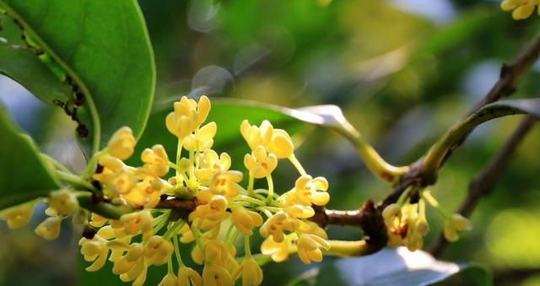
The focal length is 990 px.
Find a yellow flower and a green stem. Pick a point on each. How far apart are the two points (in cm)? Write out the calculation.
Yellow flower: at (267, 138), depth ≈ 17.0 cm
Green stem: at (458, 134), depth ≈ 17.2 cm
Gap across the image ≈ 3.3 cm
Depth gap = 17.2 − 17.0 = 0.2 cm
Distance = √(gap across the image² + depth gap²) = √(3.3² + 0.2²) = 3.3 cm
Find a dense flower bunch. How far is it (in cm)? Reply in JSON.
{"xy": [417, 223], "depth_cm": 18.2}
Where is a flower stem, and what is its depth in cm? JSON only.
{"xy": [76, 180], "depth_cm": 15.4}
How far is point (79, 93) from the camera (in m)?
0.18
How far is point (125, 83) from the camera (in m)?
0.18
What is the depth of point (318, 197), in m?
0.17
